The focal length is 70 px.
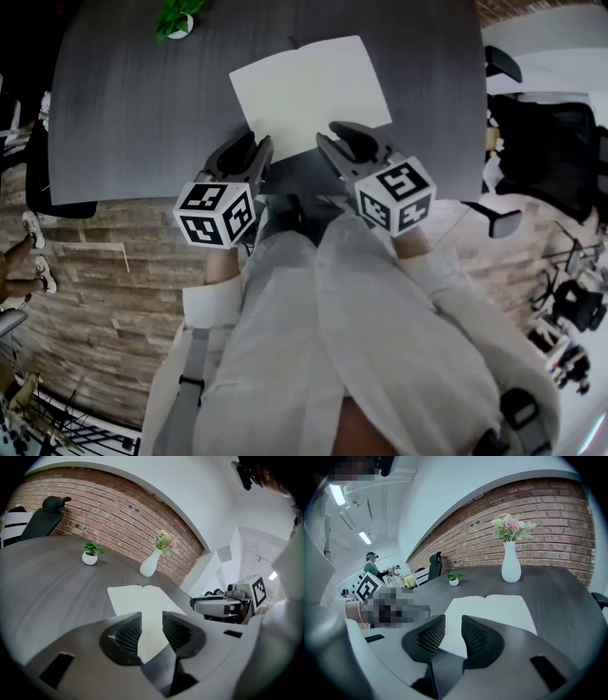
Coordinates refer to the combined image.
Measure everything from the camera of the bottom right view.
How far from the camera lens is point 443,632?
0.311 ft

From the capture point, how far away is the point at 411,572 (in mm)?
4041

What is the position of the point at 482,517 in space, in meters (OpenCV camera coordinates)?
(0.256, -0.585, 0.514)

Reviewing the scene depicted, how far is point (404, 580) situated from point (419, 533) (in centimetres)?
123.0

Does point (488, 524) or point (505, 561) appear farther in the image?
point (488, 524)

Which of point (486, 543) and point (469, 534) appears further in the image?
point (469, 534)

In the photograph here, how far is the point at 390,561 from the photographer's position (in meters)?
3.292

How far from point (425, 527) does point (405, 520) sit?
4.138 ft

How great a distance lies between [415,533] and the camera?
4.148 feet

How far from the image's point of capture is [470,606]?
0.264 metres

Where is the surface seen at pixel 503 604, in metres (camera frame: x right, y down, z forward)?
(0.168, 0.085, 0.217)

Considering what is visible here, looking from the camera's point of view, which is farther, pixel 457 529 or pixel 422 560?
pixel 422 560

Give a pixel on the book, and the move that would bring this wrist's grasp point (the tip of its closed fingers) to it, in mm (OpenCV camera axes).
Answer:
[491,607], offset (136, 40, 117)

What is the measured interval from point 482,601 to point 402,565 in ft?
16.108

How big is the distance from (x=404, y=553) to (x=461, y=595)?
11.315 ft

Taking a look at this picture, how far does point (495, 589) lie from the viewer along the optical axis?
0.322 meters

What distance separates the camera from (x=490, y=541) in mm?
581

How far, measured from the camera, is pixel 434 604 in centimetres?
35.7
